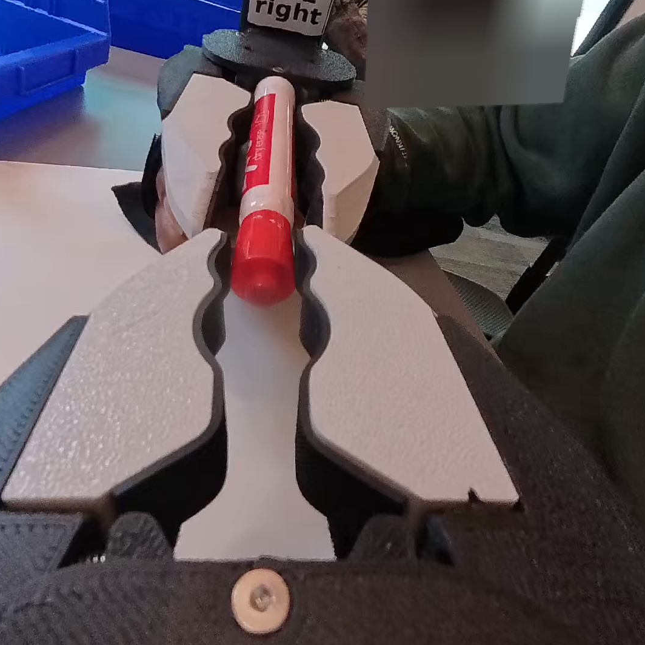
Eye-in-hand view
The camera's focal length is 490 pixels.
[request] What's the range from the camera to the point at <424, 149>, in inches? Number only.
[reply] 14.4
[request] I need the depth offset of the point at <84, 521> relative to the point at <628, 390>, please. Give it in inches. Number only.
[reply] -8.8
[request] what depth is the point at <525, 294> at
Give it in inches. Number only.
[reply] 27.4
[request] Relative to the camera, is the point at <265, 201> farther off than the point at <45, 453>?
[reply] yes
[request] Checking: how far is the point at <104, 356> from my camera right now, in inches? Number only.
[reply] 3.2
